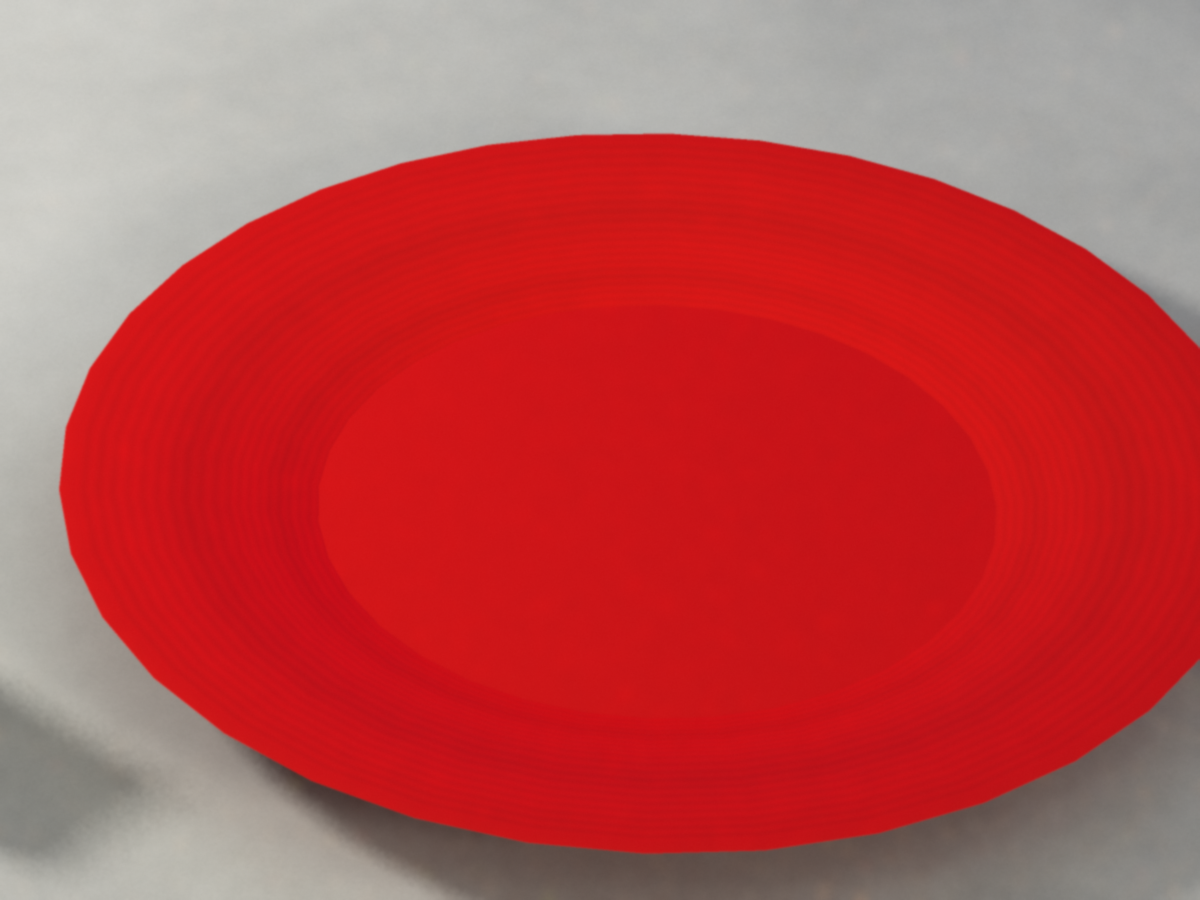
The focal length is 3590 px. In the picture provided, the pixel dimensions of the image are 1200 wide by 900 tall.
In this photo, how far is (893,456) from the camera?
29.57 inches

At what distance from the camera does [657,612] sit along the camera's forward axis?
708 mm

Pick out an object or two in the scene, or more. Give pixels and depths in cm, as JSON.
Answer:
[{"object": "plate", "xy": [648, 493], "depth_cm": 74.0}]

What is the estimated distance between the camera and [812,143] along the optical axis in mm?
858

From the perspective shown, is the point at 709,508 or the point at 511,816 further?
the point at 709,508

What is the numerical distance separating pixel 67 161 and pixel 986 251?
21.9 cm

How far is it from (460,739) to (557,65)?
265mm

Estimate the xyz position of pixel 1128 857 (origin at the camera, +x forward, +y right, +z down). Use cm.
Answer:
(66.0, 9.7, 7.5)

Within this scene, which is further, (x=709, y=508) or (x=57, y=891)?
(x=709, y=508)

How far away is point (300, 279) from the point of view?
0.79 meters

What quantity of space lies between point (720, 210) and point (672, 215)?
1.1 cm

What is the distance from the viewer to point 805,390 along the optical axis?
770 millimetres

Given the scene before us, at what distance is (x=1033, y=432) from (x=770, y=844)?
150 millimetres

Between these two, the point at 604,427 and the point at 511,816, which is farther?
the point at 604,427

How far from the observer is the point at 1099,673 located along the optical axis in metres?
0.68

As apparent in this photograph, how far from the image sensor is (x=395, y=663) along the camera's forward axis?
69.1 centimetres

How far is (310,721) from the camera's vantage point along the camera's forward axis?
66.5cm

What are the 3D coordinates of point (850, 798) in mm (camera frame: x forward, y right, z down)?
(649, 45, 63)
